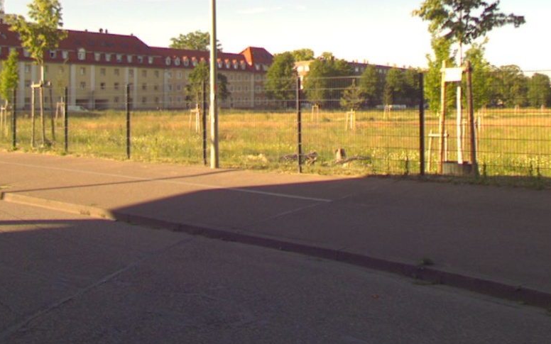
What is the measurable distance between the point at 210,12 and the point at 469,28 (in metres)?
5.05

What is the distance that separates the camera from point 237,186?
40.9 feet

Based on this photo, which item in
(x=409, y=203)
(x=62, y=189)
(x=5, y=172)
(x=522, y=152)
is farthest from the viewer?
(x=522, y=152)

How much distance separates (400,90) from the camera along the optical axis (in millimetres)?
12008

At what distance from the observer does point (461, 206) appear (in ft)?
32.6

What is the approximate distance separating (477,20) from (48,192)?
324 inches

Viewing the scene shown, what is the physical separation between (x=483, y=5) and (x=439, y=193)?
401cm

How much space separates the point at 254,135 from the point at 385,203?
130 ft

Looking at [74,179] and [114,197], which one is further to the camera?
[74,179]

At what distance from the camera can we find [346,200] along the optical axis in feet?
35.8

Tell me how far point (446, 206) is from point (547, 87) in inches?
95.5

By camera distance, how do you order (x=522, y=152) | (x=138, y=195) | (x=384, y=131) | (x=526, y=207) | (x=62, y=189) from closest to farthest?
(x=526, y=207)
(x=138, y=195)
(x=62, y=189)
(x=522, y=152)
(x=384, y=131)

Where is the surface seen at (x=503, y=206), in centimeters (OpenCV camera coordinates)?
(304, 42, 992)

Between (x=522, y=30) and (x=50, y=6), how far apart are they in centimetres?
1515

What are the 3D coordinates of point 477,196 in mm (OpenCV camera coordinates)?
(2925, 317, 10730)

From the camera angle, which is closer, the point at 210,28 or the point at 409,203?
the point at 409,203

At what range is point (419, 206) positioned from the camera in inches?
399

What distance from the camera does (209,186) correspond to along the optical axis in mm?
12547

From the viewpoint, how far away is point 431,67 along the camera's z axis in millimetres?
23093

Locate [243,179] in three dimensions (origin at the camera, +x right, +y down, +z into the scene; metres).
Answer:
(-0.60, 0.13, 13.35)

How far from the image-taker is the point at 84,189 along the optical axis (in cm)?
1238

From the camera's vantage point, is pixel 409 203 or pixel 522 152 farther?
pixel 522 152

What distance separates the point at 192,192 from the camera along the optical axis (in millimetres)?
11869
